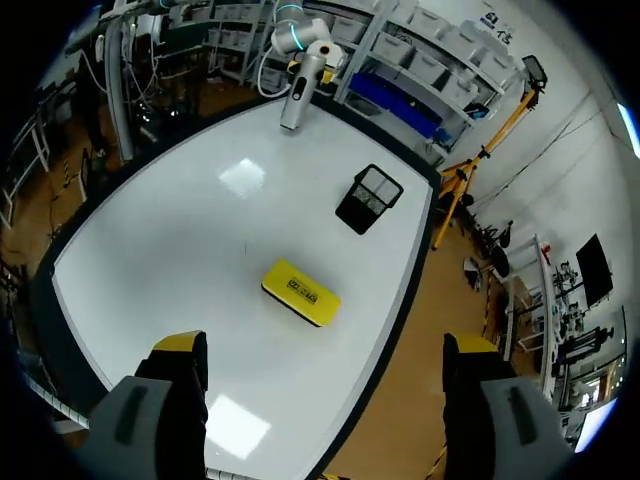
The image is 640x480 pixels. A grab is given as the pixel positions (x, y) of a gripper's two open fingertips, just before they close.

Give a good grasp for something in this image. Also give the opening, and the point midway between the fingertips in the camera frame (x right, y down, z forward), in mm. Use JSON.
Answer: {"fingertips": [[276, 312], [305, 272]], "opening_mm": 78, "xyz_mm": [-49, 68, 299]}

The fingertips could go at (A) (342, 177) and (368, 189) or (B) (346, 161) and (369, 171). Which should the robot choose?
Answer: A

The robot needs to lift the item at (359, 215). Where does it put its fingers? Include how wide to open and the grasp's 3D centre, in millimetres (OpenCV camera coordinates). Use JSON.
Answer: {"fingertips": [[347, 184], [384, 219]], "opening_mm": 90, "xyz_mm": [70, -74, 354]}

